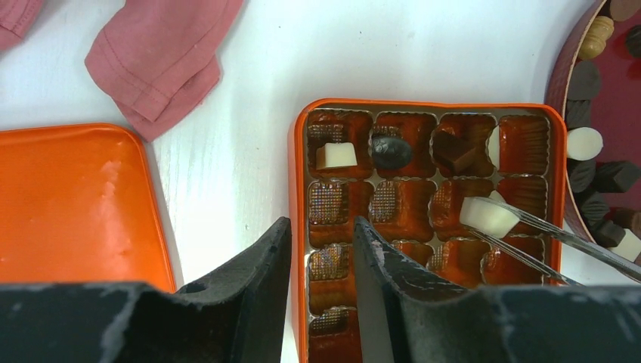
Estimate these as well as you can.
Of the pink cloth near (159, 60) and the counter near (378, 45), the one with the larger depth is the counter.
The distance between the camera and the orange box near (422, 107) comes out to 0.202 metres.
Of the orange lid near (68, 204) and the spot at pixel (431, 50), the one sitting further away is the spot at pixel (431, 50).
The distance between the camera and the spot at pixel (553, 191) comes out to 0.226 metres.
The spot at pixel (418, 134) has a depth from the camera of 0.224 metres.
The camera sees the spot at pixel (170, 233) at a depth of 0.230 metres.
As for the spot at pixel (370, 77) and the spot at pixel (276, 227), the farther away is the spot at pixel (370, 77).
